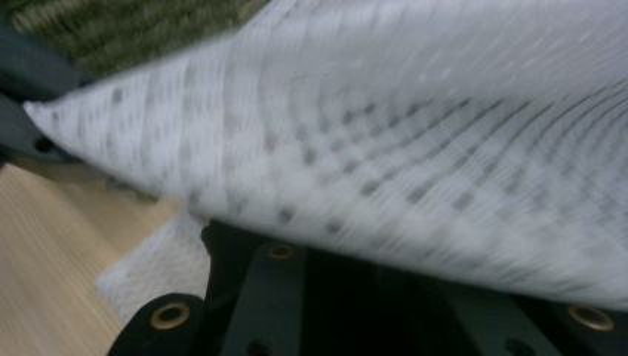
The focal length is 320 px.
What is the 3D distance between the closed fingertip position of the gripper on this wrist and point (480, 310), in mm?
63

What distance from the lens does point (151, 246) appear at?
0.193 metres

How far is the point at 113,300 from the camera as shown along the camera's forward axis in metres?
0.176

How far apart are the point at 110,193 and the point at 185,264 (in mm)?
90

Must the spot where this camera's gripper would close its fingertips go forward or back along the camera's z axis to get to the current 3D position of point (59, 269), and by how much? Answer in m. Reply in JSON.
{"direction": "forward", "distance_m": 0.086}

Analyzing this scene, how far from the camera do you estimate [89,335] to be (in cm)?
17.1

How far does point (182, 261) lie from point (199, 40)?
0.428 feet

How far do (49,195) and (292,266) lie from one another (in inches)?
9.71

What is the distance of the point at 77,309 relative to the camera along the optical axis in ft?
0.599

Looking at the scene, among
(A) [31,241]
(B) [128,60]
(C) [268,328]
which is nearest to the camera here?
(C) [268,328]

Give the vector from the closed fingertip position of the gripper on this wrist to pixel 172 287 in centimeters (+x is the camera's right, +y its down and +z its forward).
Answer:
(-8.8, 5.4, 6.7)

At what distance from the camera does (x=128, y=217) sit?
0.700 feet

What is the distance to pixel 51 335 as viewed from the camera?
0.580 feet

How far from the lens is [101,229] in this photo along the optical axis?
0.692 ft

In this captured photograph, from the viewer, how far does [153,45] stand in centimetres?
17.2

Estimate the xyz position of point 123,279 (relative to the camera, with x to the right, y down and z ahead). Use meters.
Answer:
(-0.109, 0.058, 0.183)

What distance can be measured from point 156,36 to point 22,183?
16.9 centimetres

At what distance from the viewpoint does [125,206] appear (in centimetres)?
21.8

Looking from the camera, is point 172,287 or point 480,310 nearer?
point 480,310

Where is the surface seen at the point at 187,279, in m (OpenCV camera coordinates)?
(-0.071, 0.057, 0.180)

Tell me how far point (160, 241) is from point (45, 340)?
0.078 meters

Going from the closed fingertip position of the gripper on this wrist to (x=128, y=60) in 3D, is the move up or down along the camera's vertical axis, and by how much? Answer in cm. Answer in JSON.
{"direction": "up", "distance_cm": 6.7}

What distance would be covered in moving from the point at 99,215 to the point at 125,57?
0.371 ft

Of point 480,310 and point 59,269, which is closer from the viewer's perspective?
point 480,310

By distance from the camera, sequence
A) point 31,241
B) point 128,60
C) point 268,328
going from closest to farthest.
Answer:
point 268,328 < point 128,60 < point 31,241

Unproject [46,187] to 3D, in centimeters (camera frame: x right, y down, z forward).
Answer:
(-19.5, 0.7, 23.4)

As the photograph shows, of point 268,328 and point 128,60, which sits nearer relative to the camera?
point 268,328
